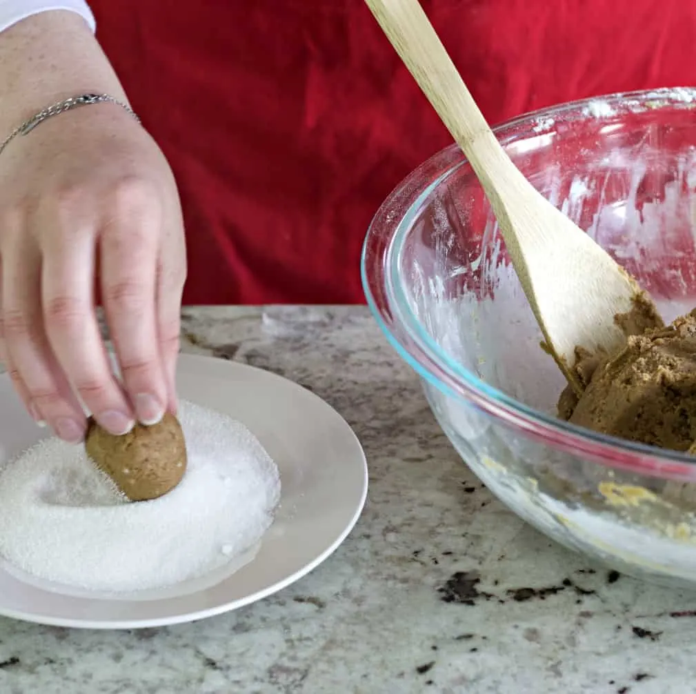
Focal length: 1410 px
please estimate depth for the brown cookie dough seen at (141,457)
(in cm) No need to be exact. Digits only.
52
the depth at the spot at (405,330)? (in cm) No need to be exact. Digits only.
48
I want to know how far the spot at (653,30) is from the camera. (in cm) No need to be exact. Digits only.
68
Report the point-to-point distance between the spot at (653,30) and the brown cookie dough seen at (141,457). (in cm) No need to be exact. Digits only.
33
